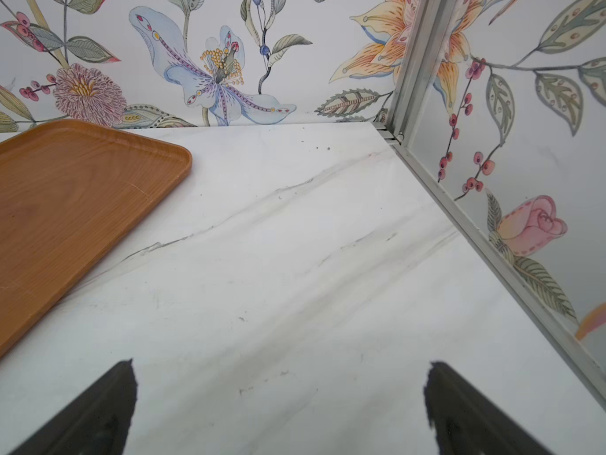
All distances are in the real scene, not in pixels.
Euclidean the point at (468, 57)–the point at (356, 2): 159 millimetres
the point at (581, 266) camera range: 285 millimetres
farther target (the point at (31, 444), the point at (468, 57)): the point at (468, 57)
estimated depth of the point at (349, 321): 223 millimetres
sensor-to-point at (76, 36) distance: 339 millimetres
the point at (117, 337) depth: 192 millimetres
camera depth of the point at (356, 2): 393 millimetres
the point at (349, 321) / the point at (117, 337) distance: 161 millimetres
